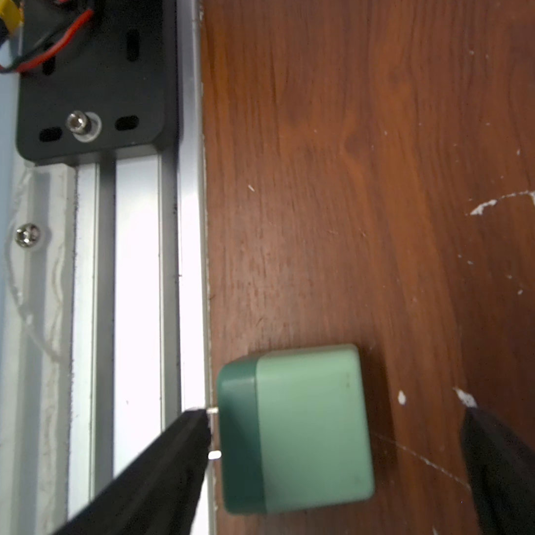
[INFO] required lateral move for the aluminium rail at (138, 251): left
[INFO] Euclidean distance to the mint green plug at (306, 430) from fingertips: 0.9 centimetres
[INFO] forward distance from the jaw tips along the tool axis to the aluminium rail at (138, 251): 6.4 centimetres
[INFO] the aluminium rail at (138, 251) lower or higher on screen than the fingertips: higher
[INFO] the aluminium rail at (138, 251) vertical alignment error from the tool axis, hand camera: up: 2.0 centimetres
